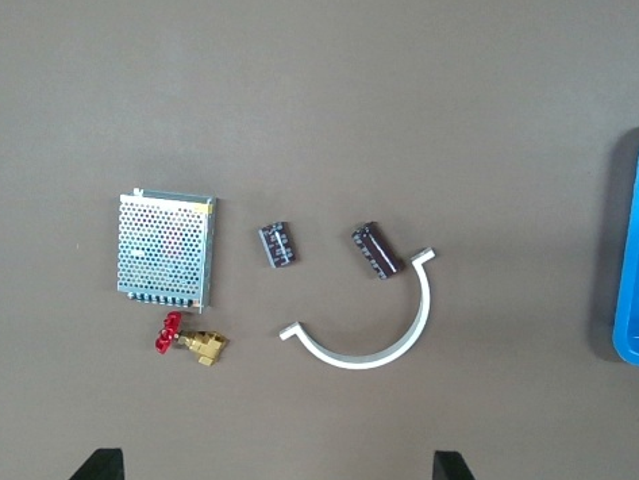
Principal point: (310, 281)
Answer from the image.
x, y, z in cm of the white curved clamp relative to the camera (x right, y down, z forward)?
(5.3, 9.5, 61.3)
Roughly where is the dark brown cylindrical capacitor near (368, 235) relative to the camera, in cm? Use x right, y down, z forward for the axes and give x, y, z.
(6.3, -5.0, 58.0)
